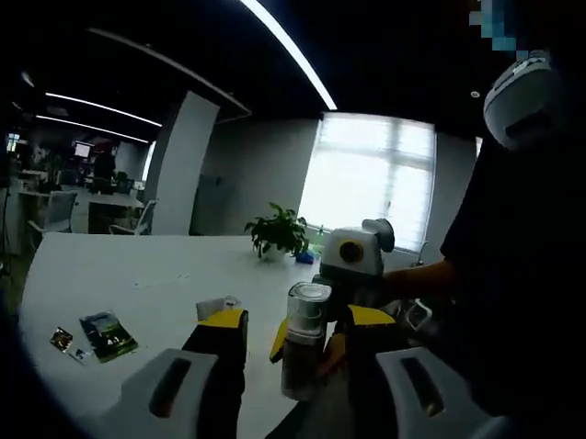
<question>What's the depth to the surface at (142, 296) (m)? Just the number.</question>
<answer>0.438</answer>
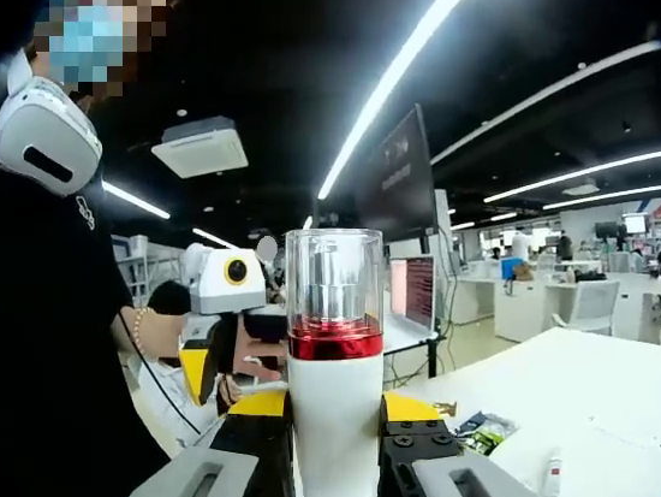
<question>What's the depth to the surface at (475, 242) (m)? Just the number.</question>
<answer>5.258</answer>
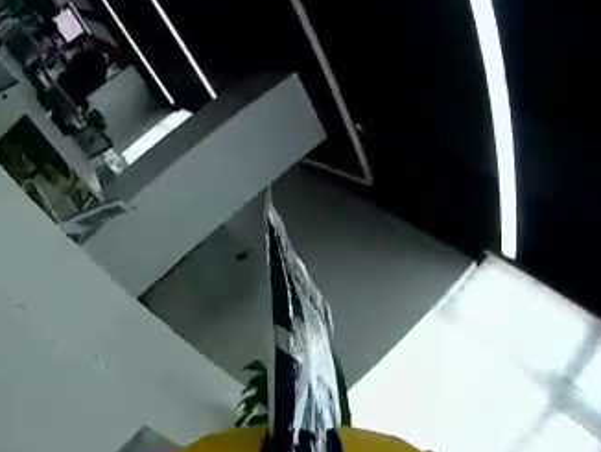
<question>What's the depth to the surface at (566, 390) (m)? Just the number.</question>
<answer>1.966</answer>
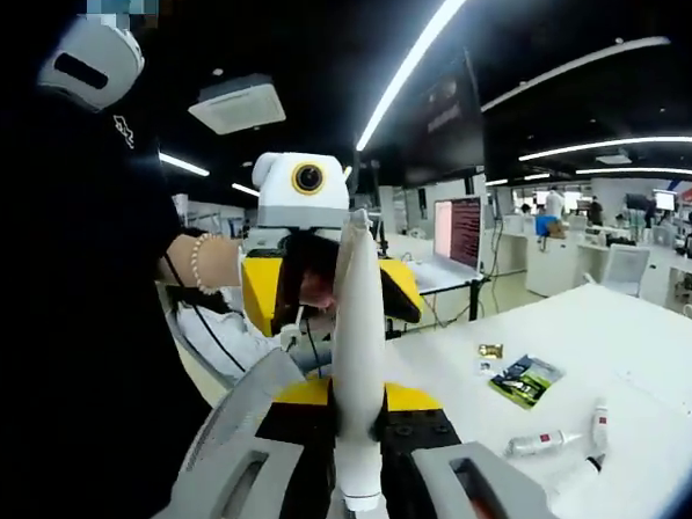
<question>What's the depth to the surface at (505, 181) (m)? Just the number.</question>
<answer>4.793</answer>
